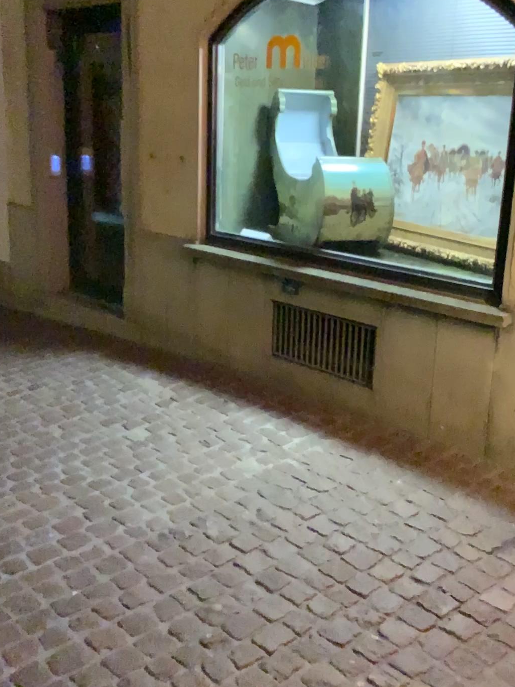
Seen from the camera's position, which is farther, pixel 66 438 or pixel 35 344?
pixel 35 344

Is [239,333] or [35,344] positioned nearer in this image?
[239,333]

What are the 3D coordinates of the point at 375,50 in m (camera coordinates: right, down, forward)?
(0.70, -1.75, 4.69)

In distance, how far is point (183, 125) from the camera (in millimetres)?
4394

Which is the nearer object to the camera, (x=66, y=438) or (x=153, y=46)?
(x=66, y=438)

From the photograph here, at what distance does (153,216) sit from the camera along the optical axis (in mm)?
4749

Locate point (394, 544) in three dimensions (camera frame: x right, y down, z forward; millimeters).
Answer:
(462, 675, 2736)

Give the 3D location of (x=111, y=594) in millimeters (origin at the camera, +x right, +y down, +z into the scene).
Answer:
(-438, 751, 2486)

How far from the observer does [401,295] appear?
3.55m

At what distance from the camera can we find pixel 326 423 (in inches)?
147

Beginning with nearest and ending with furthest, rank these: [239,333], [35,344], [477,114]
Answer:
[477,114]
[239,333]
[35,344]

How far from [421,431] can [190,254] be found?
171 centimetres

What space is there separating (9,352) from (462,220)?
2779 millimetres

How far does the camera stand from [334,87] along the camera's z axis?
15.2ft

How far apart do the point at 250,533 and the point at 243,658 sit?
65 cm

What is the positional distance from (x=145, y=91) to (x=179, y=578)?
9.88 feet

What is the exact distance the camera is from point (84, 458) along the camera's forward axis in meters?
3.41

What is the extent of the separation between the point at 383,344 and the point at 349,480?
30.8 inches

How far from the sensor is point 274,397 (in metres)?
4.03

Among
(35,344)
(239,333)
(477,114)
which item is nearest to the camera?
(477,114)

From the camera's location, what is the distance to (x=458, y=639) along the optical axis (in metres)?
2.25

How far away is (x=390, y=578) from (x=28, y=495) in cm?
141

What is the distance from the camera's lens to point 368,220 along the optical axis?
4079mm
